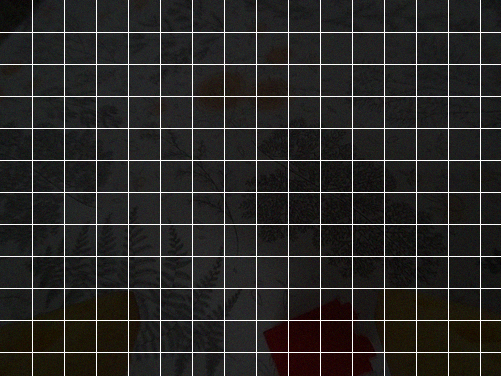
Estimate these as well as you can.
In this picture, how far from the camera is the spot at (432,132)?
about 19 cm

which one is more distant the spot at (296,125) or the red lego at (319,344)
the spot at (296,125)

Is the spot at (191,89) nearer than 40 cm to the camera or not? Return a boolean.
true

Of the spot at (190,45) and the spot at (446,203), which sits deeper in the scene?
the spot at (190,45)

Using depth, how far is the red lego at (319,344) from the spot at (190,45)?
about 25 cm

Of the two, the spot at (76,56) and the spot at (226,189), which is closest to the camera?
the spot at (226,189)

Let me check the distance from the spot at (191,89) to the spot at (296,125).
about 10 cm

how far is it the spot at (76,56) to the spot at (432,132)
about 32 cm

